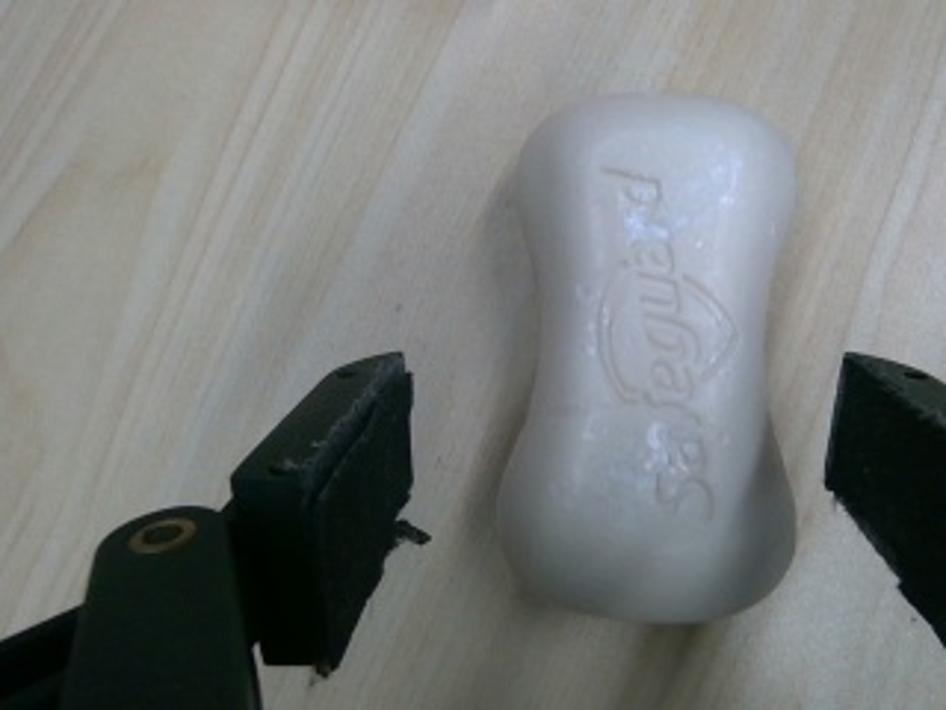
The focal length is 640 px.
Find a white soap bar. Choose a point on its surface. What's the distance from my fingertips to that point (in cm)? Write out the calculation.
Where the fingertips would meet: pixel (619, 398), depth ≈ 11.4 cm
White soap bar: pixel (645, 498), depth ≈ 10.0 cm
Forward = object depth − fingertip depth = 10.0 − 11.4 = -1.4 cm
Right of the fingertips ≈ 0.3 cm
Down from the fingertips ≈ 1.5 cm
Distance = √(forward² + right² + down²) = √((-1.4)² + 0.3² + 1.5²) = 2.1 cm
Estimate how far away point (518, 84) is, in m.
0.142
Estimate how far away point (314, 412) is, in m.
0.078
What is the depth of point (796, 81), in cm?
13.9
